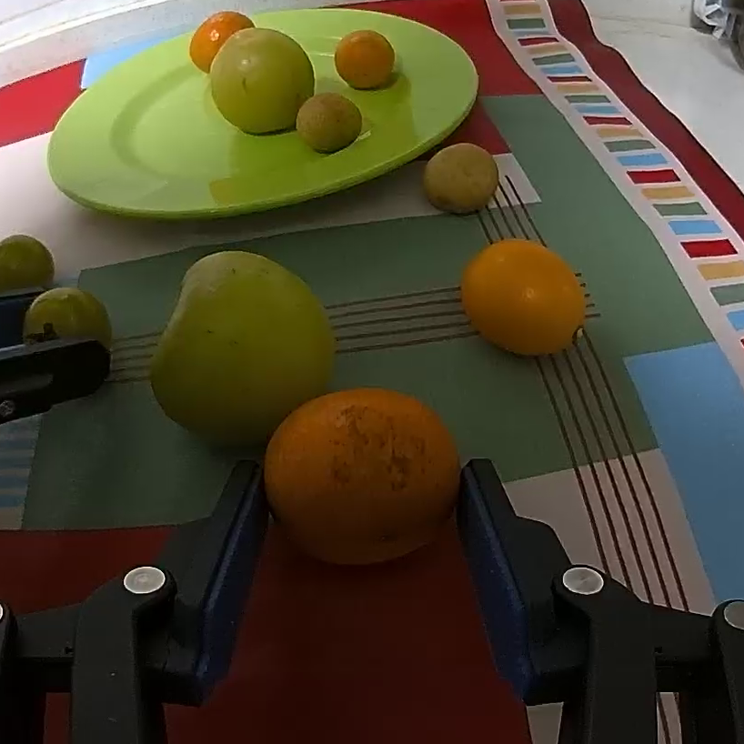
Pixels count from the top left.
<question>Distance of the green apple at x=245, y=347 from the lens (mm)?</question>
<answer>about 126 mm</answer>
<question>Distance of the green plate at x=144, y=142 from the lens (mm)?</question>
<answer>about 259 mm</answer>
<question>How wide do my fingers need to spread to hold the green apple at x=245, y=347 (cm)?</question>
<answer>about 4.2 cm</answer>
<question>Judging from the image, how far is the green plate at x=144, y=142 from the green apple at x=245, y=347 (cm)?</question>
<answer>about 18.4 cm</answer>
